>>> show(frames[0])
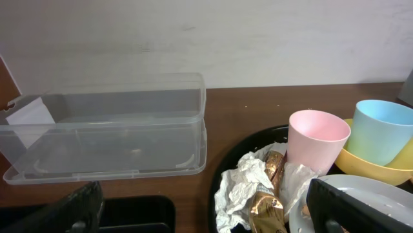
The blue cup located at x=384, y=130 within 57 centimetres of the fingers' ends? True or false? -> true
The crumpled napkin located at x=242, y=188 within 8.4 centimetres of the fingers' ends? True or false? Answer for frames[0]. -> false
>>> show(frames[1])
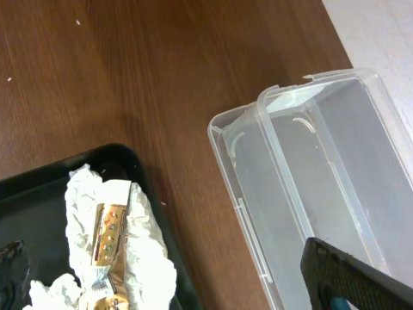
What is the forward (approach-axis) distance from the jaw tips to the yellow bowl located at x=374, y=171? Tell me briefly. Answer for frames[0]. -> Around 15.2 centimetres to go.
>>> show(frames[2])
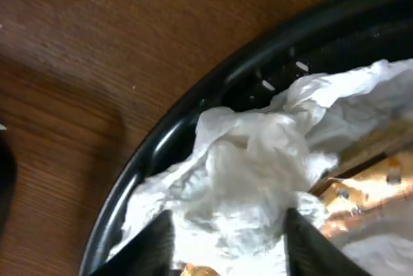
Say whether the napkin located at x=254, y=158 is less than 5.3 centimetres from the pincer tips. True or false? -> true
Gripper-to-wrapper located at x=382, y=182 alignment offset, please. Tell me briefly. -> 5.8 centimetres right and 1.1 centimetres up.
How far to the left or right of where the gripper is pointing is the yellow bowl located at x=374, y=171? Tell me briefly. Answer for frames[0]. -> 23.0 centimetres right, more or less.
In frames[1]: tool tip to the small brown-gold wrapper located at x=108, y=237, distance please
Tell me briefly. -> Estimated at 17.5 centimetres.
